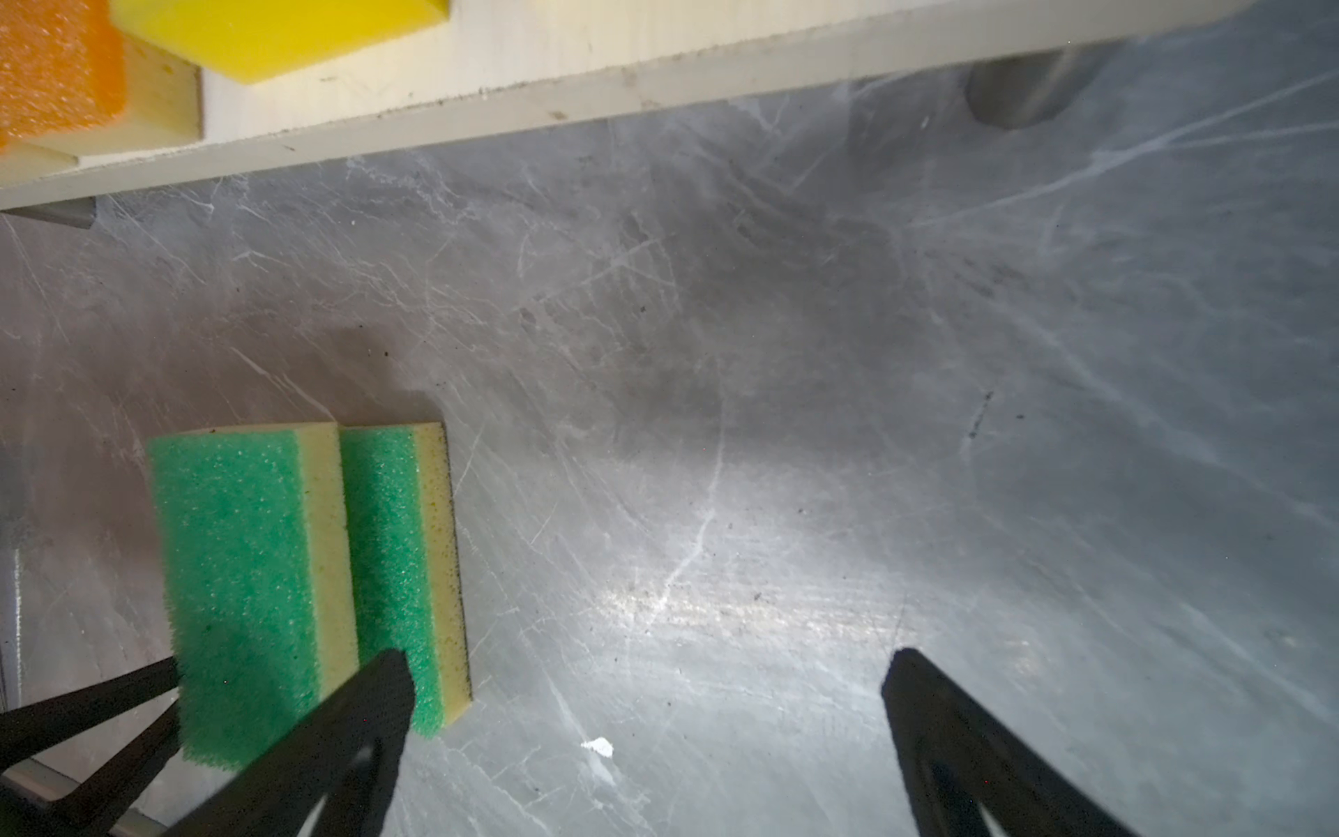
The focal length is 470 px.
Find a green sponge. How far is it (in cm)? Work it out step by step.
Pixel: (397, 480)
Edge pixels: (391, 426), (420, 733)
Apparent span = √((420 − 391)² + (733 − 426)²) = 308 px
Physical span ≈ 11.4 cm
Distance from the camera = focal length × physical span ÷ apparent span = 470 × 11.4 ÷ 308 = 17.4 cm
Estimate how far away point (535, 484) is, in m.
0.182
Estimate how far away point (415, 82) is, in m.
0.106
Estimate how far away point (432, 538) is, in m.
0.187
